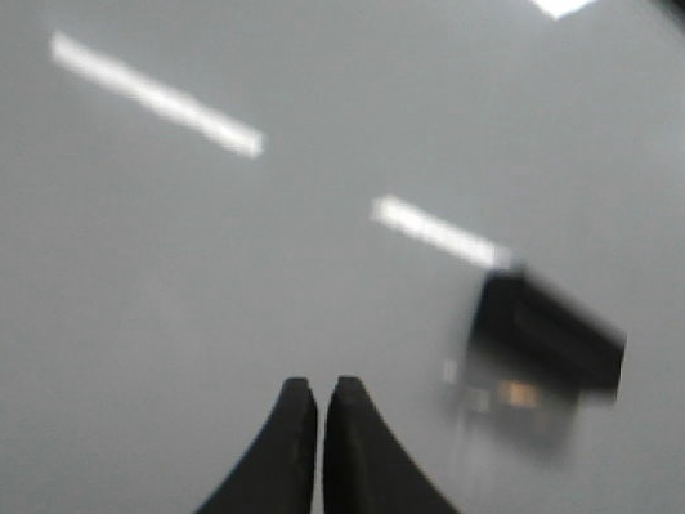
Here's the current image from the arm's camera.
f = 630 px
Prompt: Checking: how far is the surface at (240, 287) from my camera right now?
Response: Estimated at 30.8 centimetres.

Prompt: What's the depth to the surface at (680, 262)?
Response: About 57.6 centimetres from the camera.

Prompt: Measure how much further back the surface at (529, 134) is relative to the surface at (287, 367).
Response: by 15.0 centimetres

